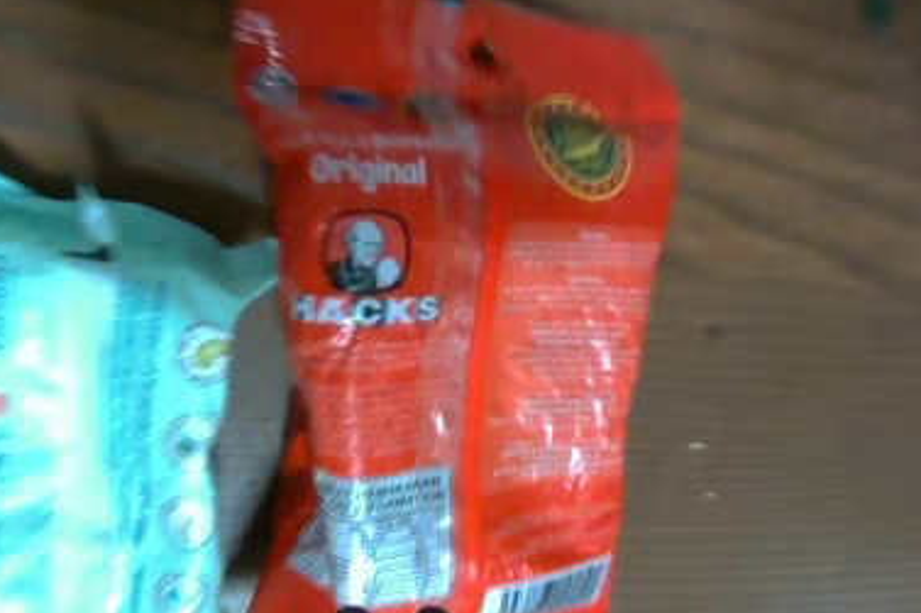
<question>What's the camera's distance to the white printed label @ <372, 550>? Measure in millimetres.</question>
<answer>It's 174 mm away.</answer>
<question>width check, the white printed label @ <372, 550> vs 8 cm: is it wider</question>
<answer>No</answer>
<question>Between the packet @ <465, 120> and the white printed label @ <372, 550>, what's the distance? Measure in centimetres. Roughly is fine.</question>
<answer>Approximately 10 cm.</answer>
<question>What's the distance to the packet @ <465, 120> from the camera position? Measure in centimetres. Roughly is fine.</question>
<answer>17 cm or so.</answer>
